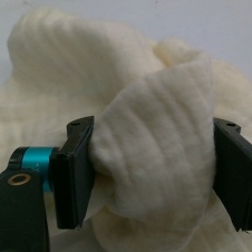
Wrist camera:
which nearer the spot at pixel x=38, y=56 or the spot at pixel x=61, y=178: the spot at pixel x=61, y=178
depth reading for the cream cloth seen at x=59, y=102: 13.8 cm
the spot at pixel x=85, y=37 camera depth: 12.0 cm
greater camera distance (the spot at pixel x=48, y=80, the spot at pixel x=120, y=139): the spot at pixel x=48, y=80
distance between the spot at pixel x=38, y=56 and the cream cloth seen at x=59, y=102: 2.9 cm
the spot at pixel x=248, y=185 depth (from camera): 7.1 cm
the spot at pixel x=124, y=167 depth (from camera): 8.6 cm
